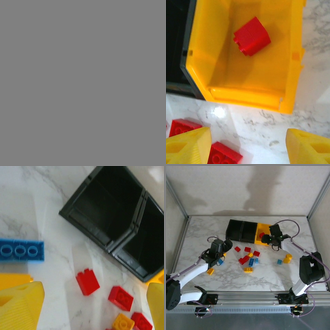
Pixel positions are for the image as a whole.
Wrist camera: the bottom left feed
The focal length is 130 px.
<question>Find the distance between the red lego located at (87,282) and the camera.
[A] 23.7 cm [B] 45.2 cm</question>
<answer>A</answer>
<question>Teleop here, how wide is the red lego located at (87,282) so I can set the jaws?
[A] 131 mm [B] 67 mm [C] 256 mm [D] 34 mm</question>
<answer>D</answer>
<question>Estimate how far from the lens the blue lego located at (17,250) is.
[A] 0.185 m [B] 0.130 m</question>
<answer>A</answer>
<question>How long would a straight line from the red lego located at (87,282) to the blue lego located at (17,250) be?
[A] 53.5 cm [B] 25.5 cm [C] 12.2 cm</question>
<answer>C</answer>
